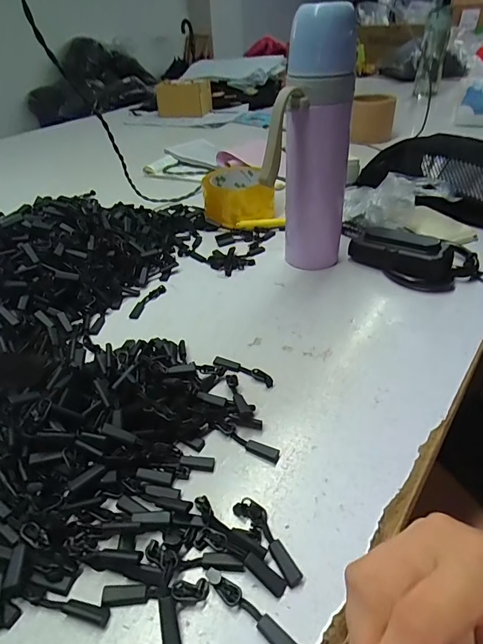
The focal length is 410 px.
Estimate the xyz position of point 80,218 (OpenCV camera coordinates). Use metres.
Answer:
(-0.184, -0.119, 0.467)

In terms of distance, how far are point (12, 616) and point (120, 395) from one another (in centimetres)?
13.3

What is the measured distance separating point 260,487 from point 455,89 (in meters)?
1.530

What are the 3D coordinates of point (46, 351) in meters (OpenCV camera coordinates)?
(-0.175, 0.026, 0.367)

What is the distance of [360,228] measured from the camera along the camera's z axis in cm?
52.7

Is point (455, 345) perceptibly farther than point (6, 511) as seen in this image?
Yes

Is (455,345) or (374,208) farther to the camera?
(374,208)

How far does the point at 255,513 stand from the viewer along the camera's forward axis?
0.251 m

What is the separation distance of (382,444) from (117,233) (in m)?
0.372

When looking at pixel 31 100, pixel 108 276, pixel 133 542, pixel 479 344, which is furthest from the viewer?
pixel 31 100

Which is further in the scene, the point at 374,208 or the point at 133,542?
the point at 374,208

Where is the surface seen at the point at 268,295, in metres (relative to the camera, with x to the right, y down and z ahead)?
(0.029, -0.029, 0.440)

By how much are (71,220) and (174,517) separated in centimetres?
35.3

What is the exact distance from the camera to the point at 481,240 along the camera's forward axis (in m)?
0.504

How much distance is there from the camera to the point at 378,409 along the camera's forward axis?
1.030 ft

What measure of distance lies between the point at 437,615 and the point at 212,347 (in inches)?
10.42

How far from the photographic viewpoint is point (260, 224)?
56.0cm

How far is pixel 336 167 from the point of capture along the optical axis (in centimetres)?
44.3

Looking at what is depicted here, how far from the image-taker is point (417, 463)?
0.277 m

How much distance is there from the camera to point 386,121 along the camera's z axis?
90.6 centimetres

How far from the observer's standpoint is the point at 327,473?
273 millimetres

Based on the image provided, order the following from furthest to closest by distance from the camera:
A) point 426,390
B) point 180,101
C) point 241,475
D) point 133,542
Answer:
point 180,101 → point 426,390 → point 241,475 → point 133,542

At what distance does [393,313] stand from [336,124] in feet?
0.631
